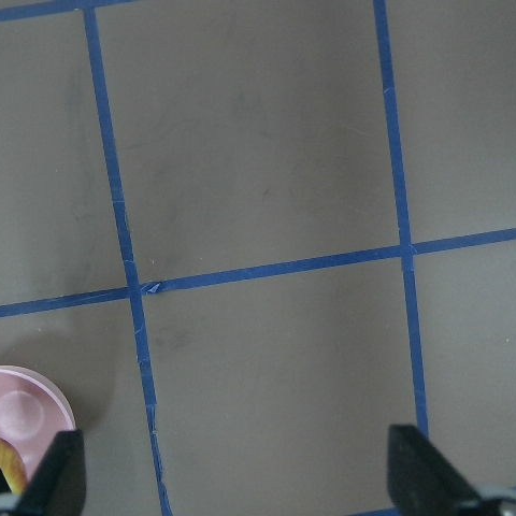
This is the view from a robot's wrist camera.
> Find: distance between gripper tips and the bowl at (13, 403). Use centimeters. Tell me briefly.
approx 32.7 centimetres
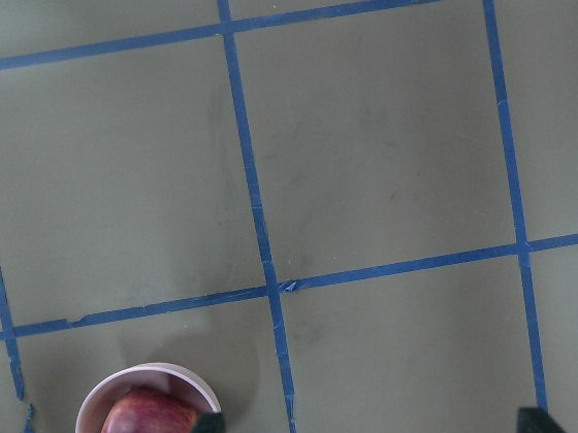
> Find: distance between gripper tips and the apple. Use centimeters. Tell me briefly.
approx 28.9 centimetres
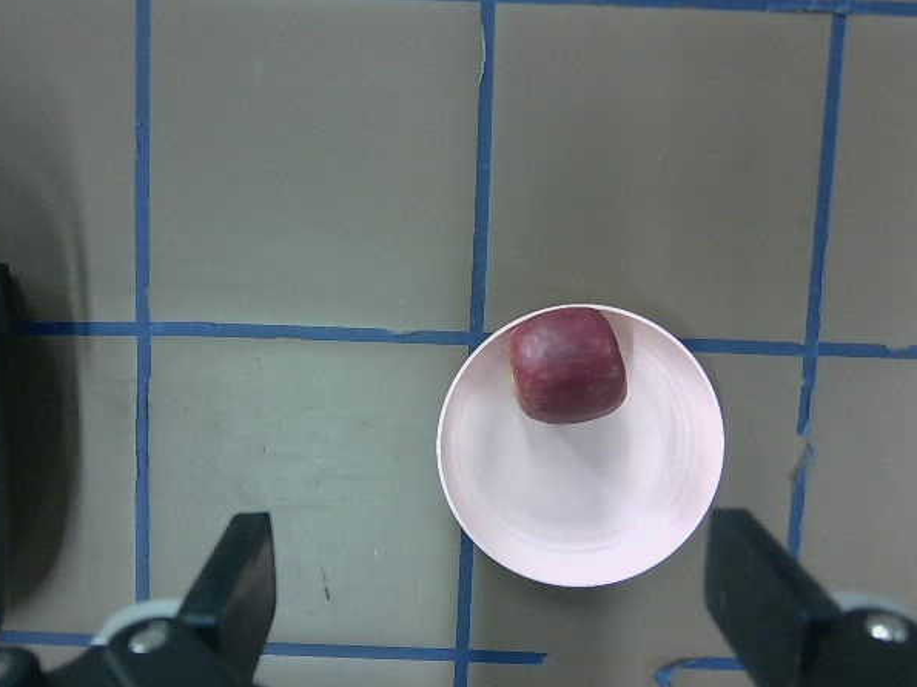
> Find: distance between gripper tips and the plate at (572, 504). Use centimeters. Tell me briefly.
approx 38.1 centimetres
